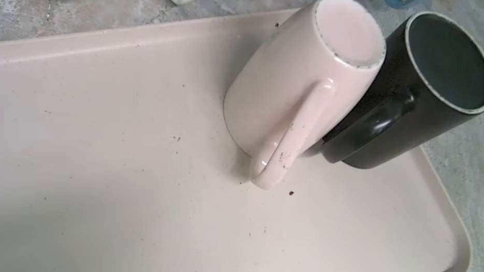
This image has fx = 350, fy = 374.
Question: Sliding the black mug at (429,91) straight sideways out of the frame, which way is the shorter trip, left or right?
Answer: right

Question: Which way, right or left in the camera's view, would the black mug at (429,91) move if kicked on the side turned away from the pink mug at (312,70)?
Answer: left

